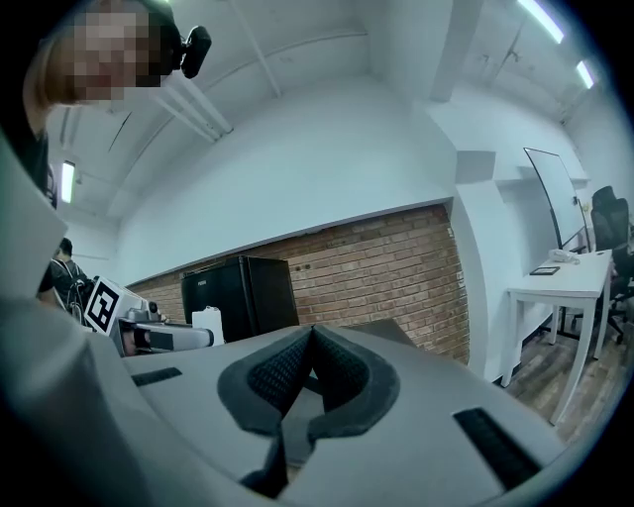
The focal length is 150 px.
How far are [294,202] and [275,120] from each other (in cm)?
96.1

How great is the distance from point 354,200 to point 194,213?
1435mm

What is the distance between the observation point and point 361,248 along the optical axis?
3.182 ft

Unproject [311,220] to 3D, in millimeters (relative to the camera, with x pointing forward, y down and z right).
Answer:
(921, -189, -32)

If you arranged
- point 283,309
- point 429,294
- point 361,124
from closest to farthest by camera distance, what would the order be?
1. point 283,309
2. point 429,294
3. point 361,124

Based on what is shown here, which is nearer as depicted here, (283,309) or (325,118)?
(283,309)

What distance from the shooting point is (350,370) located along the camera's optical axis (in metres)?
0.061

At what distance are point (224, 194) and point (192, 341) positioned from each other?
131.7cm

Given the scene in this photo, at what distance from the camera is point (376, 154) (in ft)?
2.917

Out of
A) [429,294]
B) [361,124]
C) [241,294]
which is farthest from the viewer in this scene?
[361,124]

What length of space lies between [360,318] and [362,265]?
1.133ft

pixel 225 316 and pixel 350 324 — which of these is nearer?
pixel 225 316

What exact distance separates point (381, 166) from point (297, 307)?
111.7 centimetres

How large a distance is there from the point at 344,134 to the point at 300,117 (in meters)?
0.479

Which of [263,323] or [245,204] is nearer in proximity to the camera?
[263,323]

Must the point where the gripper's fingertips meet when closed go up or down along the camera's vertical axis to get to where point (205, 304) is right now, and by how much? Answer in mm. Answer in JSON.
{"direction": "down", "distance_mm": 157}

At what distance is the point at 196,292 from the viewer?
0.500 metres

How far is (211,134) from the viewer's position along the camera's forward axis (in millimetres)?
1183

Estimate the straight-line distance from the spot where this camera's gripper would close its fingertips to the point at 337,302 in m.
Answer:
0.906

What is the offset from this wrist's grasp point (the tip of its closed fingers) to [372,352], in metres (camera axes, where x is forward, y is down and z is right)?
(-0.044, -0.003, 0.035)

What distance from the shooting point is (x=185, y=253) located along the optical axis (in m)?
1.144

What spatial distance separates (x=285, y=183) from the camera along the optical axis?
0.997m

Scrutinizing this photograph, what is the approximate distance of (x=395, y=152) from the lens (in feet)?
2.832

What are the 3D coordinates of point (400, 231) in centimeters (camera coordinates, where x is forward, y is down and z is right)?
(92.7, -13.0, 56.5)

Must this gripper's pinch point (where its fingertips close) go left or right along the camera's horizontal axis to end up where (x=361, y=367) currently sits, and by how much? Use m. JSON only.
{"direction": "right", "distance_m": 0.027}

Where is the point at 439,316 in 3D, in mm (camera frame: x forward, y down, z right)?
(787, 441, 819)

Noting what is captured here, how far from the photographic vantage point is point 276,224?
96.8cm
